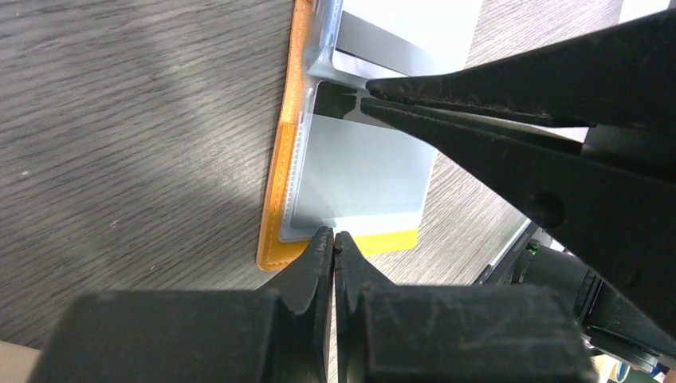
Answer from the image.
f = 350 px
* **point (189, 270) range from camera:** 4.6 inches.
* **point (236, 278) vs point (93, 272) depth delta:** 1.4 inches.
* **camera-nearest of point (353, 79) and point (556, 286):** Point (353, 79).
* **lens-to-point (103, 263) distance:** 3.8 inches.
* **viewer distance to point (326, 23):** 4.6 inches.
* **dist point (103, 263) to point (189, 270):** 1.0 inches.
